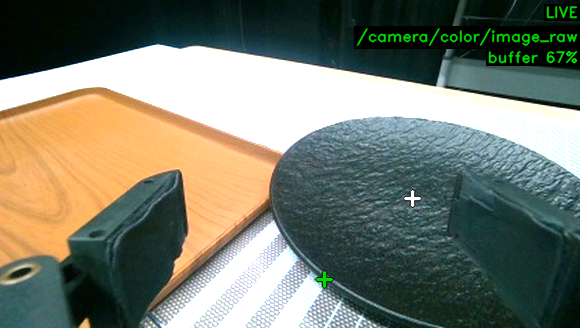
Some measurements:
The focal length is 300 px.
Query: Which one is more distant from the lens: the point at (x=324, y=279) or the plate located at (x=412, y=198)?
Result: the plate located at (x=412, y=198)
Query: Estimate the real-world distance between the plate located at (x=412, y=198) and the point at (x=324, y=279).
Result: around 102 mm
